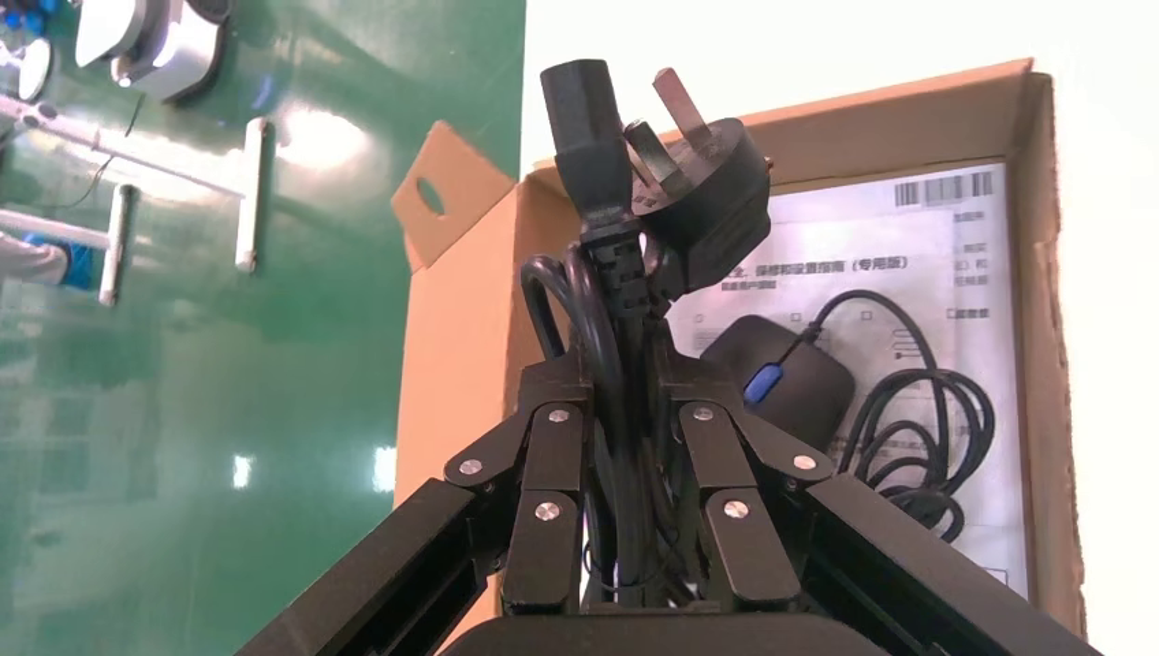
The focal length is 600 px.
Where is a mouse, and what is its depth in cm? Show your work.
Pixel: (794, 383)
Edges: (716, 338), (844, 415)
Apparent size = √((844 - 716)² + (415 - 338)²) = 149 px
Physical size ≈ 5.8 cm
Depth = focal length · physical size / apparent size = 600 · 5.8 / 149 = 23.4 cm
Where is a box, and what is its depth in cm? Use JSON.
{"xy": [964, 119], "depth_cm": 19.4}
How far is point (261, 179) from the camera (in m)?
1.824
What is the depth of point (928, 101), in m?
0.188
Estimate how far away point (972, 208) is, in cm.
21.6
